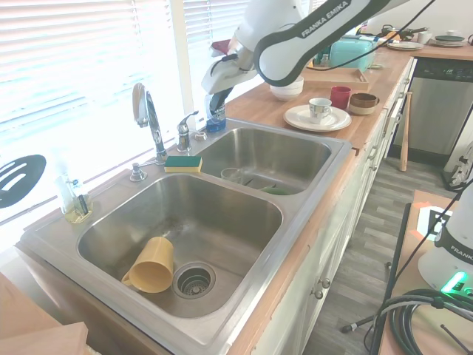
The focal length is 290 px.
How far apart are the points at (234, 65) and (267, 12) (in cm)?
13.5
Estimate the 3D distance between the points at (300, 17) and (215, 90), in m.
0.238
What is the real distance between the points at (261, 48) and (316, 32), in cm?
10.4
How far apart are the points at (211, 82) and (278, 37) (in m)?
0.193
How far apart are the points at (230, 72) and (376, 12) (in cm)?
31.4
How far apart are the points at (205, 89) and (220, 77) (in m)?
0.049
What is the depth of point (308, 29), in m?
0.506
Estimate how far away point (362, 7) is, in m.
0.469
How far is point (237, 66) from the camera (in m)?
0.686
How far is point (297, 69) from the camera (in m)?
0.550
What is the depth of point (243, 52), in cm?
65.2
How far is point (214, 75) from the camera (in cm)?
65.8
